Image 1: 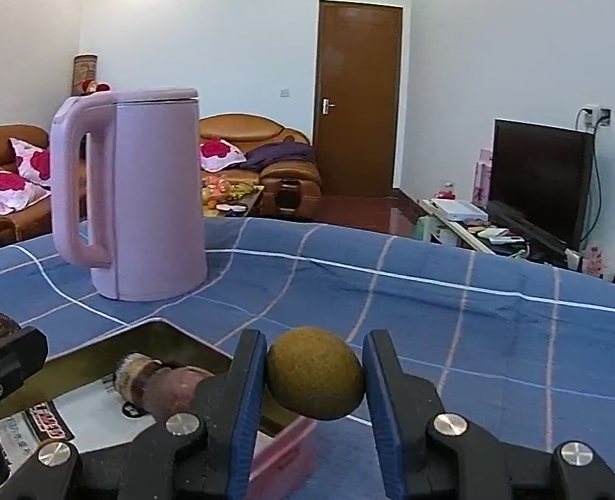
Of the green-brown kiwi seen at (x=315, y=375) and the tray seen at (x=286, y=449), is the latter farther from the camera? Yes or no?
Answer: Yes.
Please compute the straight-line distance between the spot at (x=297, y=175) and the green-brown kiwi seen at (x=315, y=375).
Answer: 331 cm.
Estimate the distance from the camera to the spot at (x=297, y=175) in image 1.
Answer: 336 cm.
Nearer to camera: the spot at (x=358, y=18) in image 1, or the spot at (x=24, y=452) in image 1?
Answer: The spot at (x=24, y=452) in image 1.
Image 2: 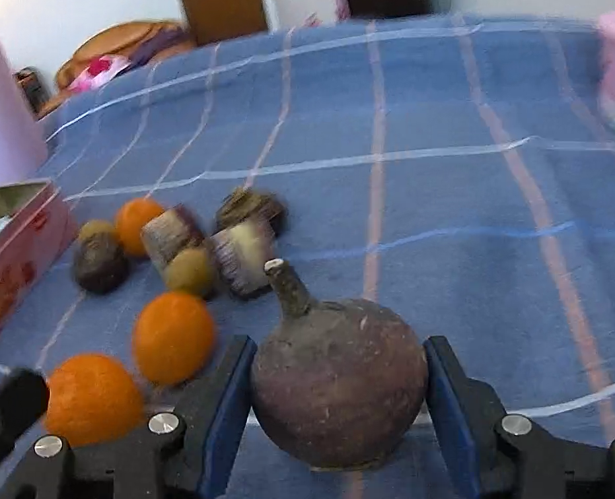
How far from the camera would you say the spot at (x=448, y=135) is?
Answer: 27 cm.
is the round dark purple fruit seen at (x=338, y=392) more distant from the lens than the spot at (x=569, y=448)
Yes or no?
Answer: Yes.
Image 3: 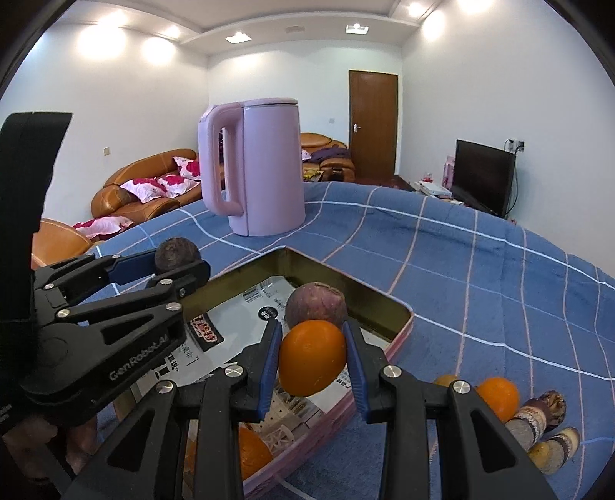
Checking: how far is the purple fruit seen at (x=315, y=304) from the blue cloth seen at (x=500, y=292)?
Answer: 24 cm.
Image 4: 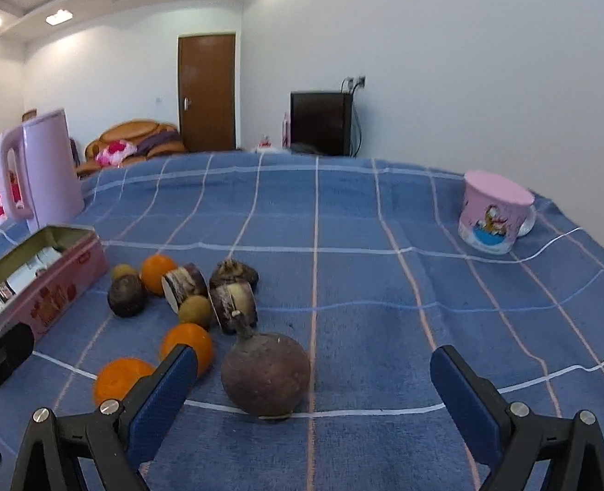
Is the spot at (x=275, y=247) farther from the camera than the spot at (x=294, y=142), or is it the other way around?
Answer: The spot at (x=294, y=142).
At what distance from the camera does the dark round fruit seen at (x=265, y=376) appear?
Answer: 12 cm.
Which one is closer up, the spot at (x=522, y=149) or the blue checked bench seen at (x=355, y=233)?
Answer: The blue checked bench seen at (x=355, y=233).
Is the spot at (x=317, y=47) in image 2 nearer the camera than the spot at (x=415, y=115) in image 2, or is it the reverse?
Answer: The spot at (x=415, y=115) in image 2.
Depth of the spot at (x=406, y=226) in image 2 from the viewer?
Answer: 21 cm.
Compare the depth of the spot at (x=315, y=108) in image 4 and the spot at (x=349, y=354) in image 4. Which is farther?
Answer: The spot at (x=315, y=108) in image 4.
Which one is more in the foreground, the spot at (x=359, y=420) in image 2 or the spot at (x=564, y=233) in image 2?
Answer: The spot at (x=359, y=420) in image 2.
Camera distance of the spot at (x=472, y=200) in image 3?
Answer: 142 cm.
